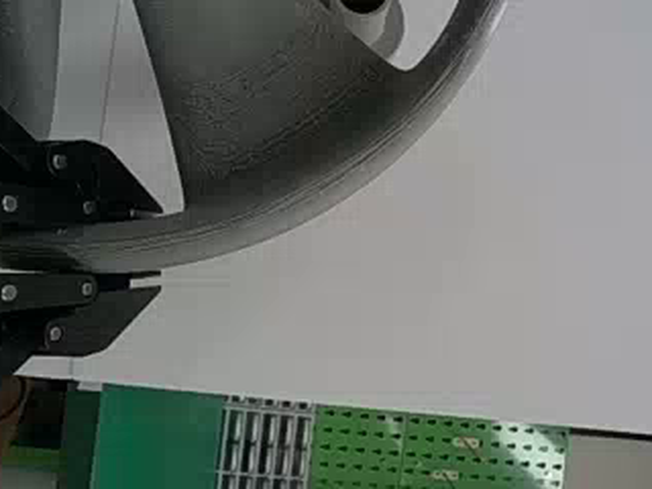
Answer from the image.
(1) What's the as-the-crow-flies distance from the spot at pixel (502,74) to the spot at pixel (318,345)?
Options: 0.135 metres | 0.286 metres | 0.196 metres
Solution: 0.286 metres
(2) How far is the spot at pixel (196,386) located from the spot at pixel (337,64)?
Options: 1.079 metres | 0.308 metres | 0.164 metres | 0.576 metres
Solution: 0.308 metres
(3) Can you tell me which is farther away, the spot at pixel (23,465) or the spot at pixel (337,64)?
Options: the spot at pixel (337,64) | the spot at pixel (23,465)
Solution: the spot at pixel (23,465)
(4) Tell me the distance between the spot at pixel (400,23) and the spot at pixel (182,237).
Options: 0.141 metres | 0.262 metres
Solution: 0.262 metres
(5) Order the spot at pixel (182,237) and the spot at pixel (502,74) by distance to the camera: which is closest?
Options: the spot at pixel (502,74) | the spot at pixel (182,237)
Solution: the spot at pixel (182,237)
(6) Checking: how far is the spot at pixel (196,386) from my camera right now?
Options: 0.722 metres | 0.097 metres | 0.189 metres | 0.370 metres
Solution: 0.370 metres
(7) Of the spot at pixel (318,345) and the spot at pixel (400,23), which has the smaller depth?
Options: the spot at pixel (400,23) | the spot at pixel (318,345)
Solution: the spot at pixel (400,23)
